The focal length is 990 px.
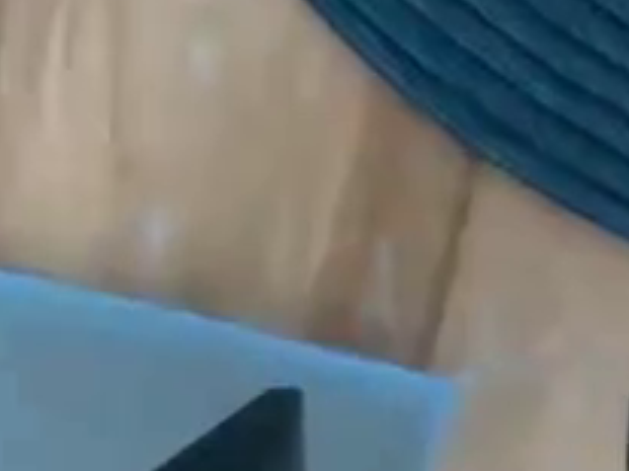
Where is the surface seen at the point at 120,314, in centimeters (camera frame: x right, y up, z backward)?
(-2.7, -1.1, -14.2)

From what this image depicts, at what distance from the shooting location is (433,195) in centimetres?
13.9

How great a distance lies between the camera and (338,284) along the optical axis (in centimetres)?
14.2

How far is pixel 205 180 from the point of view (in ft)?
0.462

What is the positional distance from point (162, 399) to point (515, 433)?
0.169ft

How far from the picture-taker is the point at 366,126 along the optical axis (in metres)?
0.138

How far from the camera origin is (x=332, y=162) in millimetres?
139

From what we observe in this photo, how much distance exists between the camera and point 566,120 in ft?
0.436

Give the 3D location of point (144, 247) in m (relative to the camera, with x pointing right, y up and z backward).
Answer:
(-0.024, -0.002, -0.143)

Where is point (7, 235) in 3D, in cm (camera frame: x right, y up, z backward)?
(-4.3, 0.0, -14.4)

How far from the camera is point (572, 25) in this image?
13.2 cm

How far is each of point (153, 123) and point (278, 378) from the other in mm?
40

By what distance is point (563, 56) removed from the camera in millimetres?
134

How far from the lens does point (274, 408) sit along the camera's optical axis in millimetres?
99
